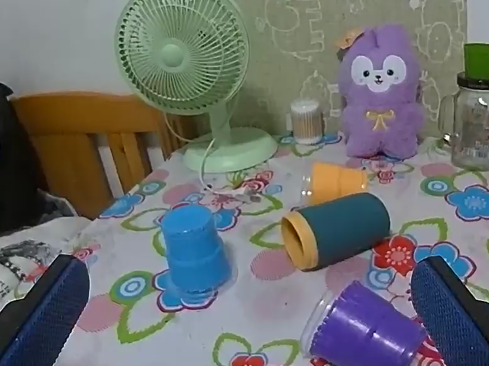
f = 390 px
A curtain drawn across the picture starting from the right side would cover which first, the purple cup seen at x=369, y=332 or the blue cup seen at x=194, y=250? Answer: the purple cup
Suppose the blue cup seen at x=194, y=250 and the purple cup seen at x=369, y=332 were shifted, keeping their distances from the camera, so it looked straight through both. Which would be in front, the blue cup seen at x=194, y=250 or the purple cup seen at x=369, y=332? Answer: the purple cup
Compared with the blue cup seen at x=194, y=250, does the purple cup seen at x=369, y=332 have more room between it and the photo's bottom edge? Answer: no
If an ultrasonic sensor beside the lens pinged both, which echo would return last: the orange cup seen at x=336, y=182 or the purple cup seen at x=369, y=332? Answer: the orange cup
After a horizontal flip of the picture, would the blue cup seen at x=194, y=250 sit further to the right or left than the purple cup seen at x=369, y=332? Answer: right
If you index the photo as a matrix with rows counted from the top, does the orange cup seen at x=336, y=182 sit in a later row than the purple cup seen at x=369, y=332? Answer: no
